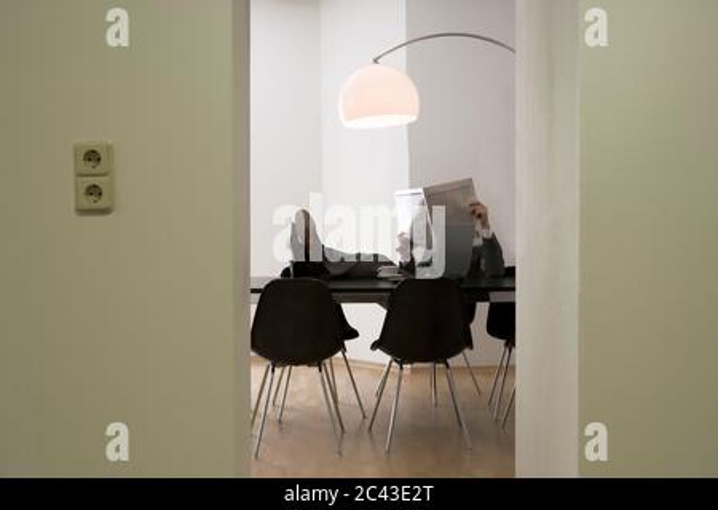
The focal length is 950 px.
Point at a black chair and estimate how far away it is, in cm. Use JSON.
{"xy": [297, 340], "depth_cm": 425.4}
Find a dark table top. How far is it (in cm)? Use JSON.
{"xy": [391, 286], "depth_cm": 437.9}
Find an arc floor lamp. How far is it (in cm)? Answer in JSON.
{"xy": [390, 90], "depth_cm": 478.0}
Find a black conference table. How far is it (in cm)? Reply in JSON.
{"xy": [388, 286], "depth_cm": 438.8}
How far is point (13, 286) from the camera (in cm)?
275.5
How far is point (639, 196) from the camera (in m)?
2.811
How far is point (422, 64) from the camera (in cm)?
614.6
